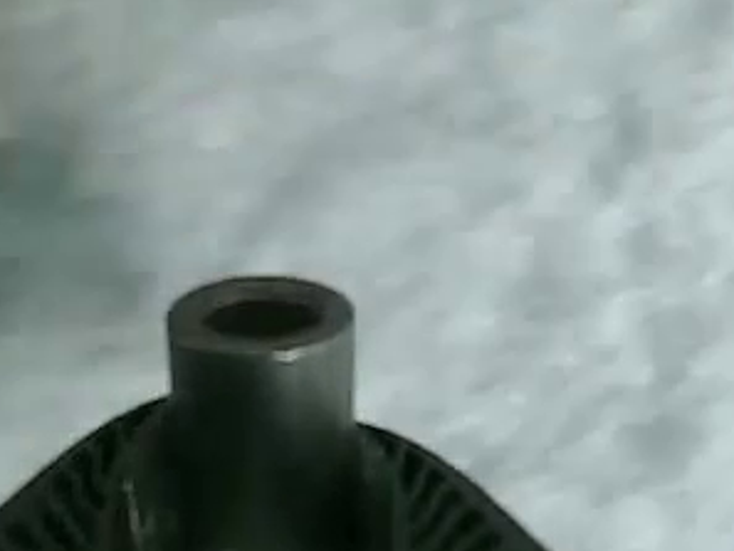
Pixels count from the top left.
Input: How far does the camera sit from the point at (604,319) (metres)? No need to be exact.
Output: About 0.17 metres.
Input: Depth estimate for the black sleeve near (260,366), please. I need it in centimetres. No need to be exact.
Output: About 11 centimetres.
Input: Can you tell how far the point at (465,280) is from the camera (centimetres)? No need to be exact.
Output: About 17 centimetres.
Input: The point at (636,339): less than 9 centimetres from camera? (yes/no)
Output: No.
